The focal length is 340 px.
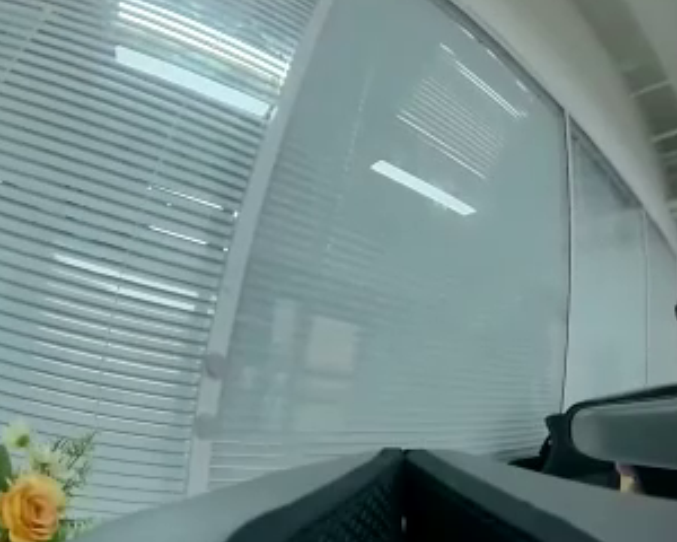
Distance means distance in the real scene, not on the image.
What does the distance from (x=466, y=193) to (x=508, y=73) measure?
0.62 metres

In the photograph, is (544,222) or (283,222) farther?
(544,222)

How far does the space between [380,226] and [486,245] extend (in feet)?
1.12

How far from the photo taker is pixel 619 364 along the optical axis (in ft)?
3.94

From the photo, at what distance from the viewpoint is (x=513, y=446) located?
820mm

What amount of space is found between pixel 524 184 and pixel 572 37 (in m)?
1.35

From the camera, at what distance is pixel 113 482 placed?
16.96 inches

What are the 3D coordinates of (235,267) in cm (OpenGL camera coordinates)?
(-16.9, 0.6, -55.9)

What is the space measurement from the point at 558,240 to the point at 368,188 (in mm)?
776

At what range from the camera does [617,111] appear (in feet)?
5.32

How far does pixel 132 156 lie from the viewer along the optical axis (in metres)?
0.51

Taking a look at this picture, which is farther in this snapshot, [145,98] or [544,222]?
[544,222]

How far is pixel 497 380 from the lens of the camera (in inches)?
32.18

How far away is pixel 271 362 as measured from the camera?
57.8cm

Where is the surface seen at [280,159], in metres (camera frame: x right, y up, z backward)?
(-0.110, 0.208, -0.627)

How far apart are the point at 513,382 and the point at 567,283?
0.46 metres

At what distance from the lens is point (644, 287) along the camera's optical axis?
1.48m

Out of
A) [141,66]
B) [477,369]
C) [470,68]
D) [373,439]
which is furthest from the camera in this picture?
[470,68]

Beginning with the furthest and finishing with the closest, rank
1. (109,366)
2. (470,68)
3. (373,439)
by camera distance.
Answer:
1. (470,68)
2. (373,439)
3. (109,366)

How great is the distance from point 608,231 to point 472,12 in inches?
44.09

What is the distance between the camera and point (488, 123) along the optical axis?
934 millimetres

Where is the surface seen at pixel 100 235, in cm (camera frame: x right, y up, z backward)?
(-36.3, 5.5, -47.9)

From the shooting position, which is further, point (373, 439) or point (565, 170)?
point (565, 170)
